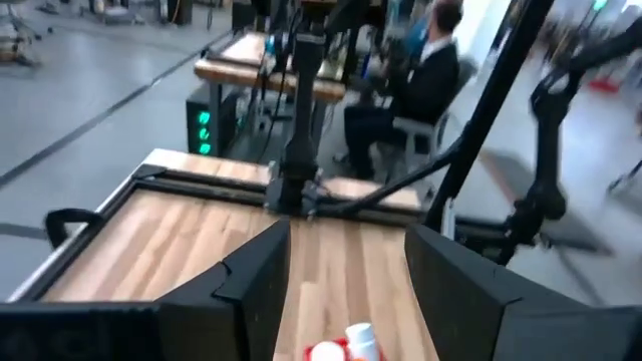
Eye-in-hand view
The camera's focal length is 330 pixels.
How far ahead, along the approach direction, is the white cap located at x=359, y=332 from the gripper fingers? [mm] Leave out the unit. Answer: 266
How far laterally do the gripper fingers have to travel to be aligned with the white cap located at x=359, y=332? [mm] Answer: 41 right
